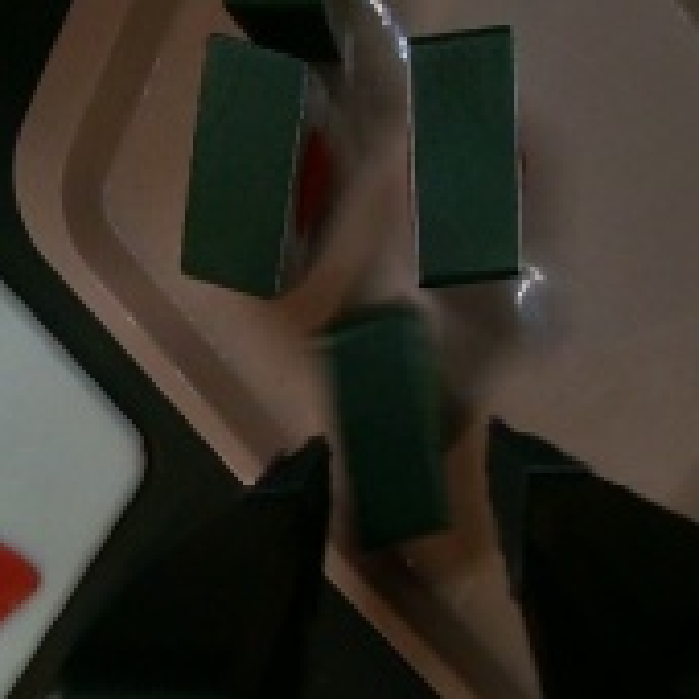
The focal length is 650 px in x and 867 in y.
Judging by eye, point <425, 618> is 0.17 meters from the camera.
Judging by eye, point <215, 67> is 0.14 meters from the camera.
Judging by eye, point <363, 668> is 0.18 meters from the camera.
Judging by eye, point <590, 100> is 0.15 meters from the camera.
